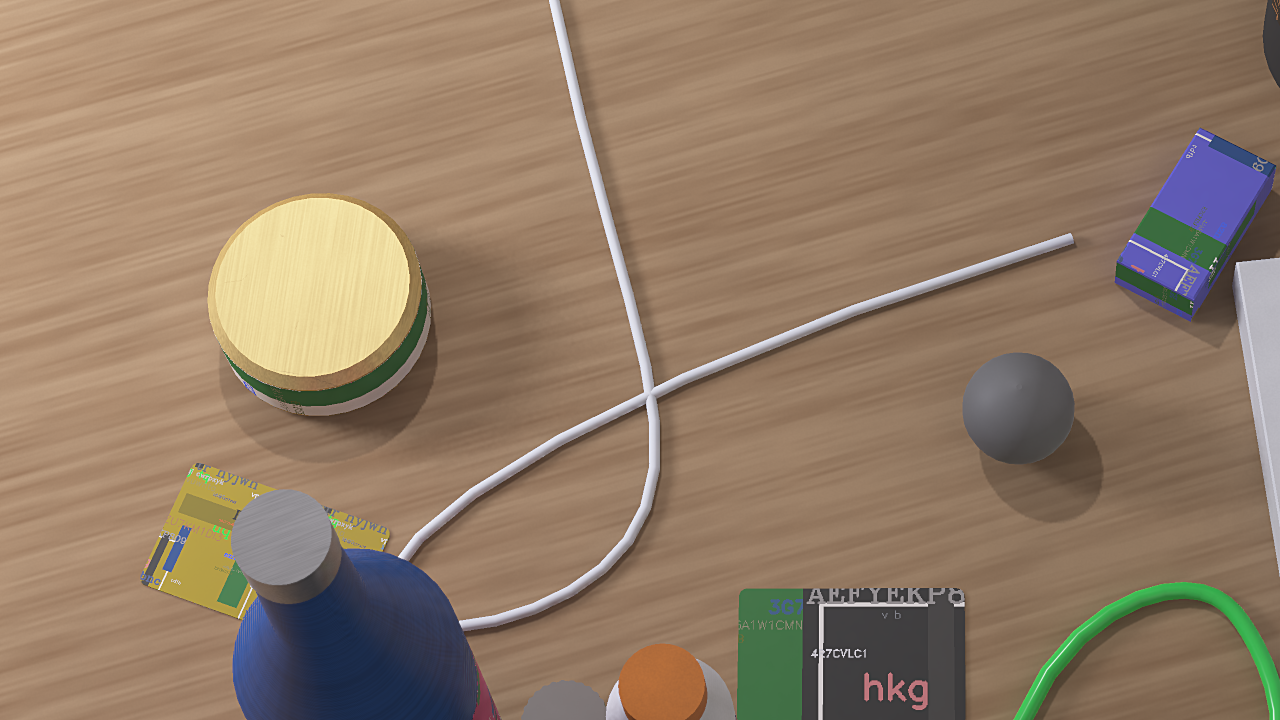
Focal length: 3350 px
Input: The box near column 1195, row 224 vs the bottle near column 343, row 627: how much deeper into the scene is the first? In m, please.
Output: approximately 0.28 metres
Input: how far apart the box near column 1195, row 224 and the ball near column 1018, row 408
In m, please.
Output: approximately 0.11 metres
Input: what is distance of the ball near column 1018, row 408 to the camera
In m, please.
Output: approximately 1.26 metres
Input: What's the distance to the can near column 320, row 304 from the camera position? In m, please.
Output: approximately 1.31 metres
